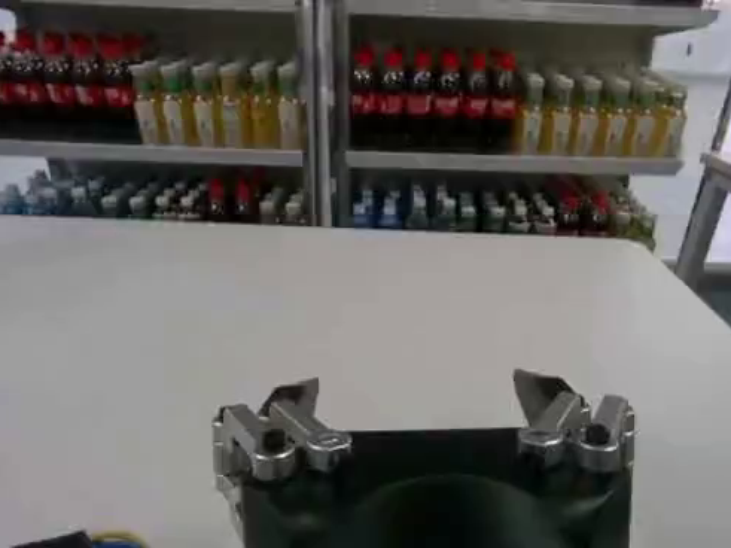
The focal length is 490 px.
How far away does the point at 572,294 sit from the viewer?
0.477 metres

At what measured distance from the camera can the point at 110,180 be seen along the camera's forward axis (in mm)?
1607

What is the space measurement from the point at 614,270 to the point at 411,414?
32.9 cm

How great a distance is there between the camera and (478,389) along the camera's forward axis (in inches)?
13.69

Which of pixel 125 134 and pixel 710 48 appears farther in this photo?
pixel 710 48

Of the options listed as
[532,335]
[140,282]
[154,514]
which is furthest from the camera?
[140,282]

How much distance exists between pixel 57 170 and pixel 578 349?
5.854ft

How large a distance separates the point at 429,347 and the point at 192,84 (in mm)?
1162

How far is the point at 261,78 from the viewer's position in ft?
4.147

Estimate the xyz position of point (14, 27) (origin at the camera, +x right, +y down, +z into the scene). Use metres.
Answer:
(-1.121, -0.788, 1.690)

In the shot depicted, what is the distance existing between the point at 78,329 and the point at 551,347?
38.9 centimetres

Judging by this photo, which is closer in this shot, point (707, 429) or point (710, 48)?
point (707, 429)

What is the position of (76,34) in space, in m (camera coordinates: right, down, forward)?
(-0.803, -0.667, 1.455)

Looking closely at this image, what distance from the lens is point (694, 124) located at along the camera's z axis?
1653 millimetres

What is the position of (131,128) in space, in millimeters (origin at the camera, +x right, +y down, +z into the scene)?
(-609, -379, 1349)

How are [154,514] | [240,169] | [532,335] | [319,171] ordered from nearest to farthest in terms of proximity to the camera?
[154,514]
[532,335]
[319,171]
[240,169]

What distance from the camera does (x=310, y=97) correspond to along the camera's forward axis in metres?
1.154

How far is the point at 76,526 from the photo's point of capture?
0.844 ft

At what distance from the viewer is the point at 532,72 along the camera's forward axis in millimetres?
1280

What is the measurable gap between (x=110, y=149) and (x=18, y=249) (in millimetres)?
840

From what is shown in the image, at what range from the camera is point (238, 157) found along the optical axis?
1.298m

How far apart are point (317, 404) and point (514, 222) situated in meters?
1.095

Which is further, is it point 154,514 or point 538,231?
point 538,231
